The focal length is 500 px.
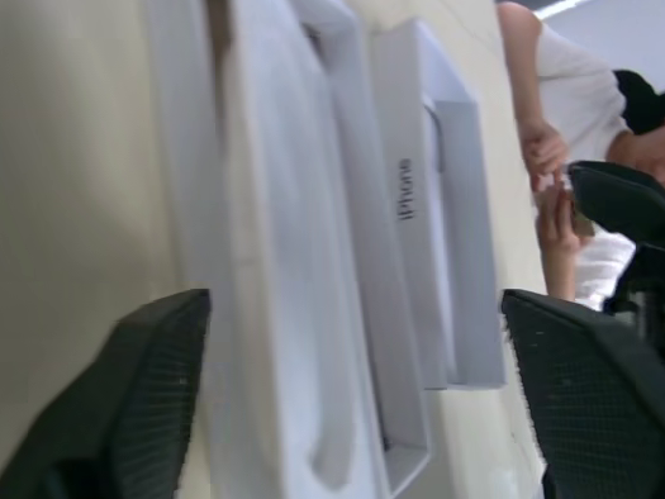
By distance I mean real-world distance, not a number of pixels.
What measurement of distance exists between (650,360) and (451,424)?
20.7 cm

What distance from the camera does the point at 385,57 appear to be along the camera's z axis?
237mm

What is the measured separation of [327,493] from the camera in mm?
116

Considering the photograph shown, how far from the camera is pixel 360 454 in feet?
0.451

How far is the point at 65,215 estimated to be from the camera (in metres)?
0.095

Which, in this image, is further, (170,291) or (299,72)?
(299,72)

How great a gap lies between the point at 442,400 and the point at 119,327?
0.207 meters

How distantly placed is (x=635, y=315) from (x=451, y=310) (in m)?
0.088

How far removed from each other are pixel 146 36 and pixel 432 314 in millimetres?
148

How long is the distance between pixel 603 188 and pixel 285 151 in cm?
12.5

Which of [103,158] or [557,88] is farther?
[557,88]

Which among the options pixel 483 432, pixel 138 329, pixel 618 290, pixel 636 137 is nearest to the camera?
pixel 138 329

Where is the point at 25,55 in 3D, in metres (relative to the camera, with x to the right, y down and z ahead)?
(-0.059, -0.037, 0.094)

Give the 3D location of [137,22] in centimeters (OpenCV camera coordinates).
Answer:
(-4.6, -5.4, 11.8)

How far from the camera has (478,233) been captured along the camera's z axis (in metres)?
0.288

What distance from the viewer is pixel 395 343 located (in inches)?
7.49

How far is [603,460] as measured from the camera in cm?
7.1

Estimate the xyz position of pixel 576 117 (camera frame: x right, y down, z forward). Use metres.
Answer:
(0.463, -0.251, 0.973)

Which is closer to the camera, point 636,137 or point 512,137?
point 512,137

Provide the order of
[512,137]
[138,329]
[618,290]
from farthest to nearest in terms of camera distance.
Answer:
[512,137] > [618,290] > [138,329]

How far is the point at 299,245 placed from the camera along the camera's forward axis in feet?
0.426

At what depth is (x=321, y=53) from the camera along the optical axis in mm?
195
